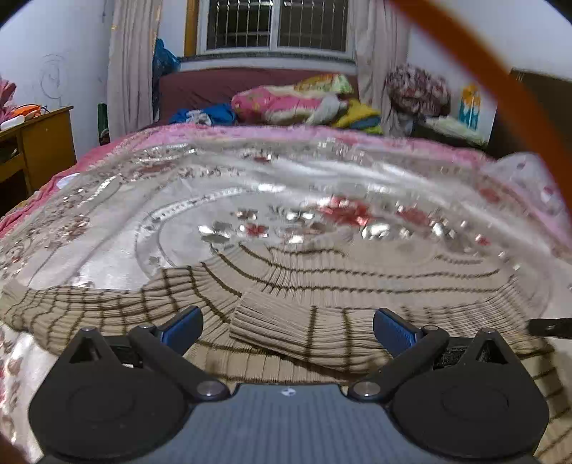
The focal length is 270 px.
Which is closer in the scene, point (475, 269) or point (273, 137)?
point (475, 269)

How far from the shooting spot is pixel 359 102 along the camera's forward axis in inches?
68.30

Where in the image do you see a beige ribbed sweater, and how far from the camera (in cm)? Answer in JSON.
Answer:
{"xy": [357, 282], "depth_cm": 27.3}

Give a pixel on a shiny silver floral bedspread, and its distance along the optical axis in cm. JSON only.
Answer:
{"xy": [250, 186], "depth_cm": 48.4}

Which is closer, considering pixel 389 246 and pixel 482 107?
pixel 389 246

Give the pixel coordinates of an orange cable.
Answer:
(500, 89)

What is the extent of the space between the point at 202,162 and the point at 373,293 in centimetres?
47.7

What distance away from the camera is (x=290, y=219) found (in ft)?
1.31

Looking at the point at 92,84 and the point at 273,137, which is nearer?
the point at 273,137

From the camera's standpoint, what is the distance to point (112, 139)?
167.3 cm

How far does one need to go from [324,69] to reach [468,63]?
1.15 m

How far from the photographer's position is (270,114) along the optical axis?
4.820 feet

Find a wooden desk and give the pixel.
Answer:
[43, 143]

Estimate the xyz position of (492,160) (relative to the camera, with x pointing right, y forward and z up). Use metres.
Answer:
(1.017, 0.987, 0.440)

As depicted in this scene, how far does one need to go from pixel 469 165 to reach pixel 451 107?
116.0cm

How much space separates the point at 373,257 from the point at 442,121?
5.165 ft

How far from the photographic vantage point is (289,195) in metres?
0.46

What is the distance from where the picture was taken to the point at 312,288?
262mm

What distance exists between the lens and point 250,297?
0.21 meters

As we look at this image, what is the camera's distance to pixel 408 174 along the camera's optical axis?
61.4 centimetres

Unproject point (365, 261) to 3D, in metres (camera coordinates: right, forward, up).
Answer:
(0.090, 0.306, -0.016)
